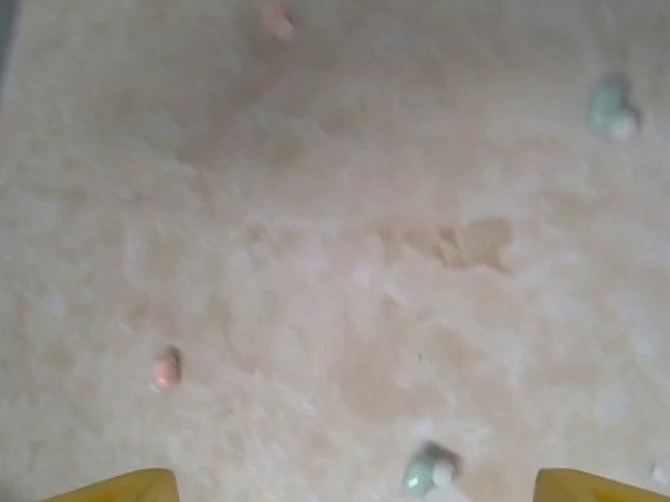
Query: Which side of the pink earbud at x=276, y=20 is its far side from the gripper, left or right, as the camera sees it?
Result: Left.
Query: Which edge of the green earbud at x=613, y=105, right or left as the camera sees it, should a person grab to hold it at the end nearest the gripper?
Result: Left.
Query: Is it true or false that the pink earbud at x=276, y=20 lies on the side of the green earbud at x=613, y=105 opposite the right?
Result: True.
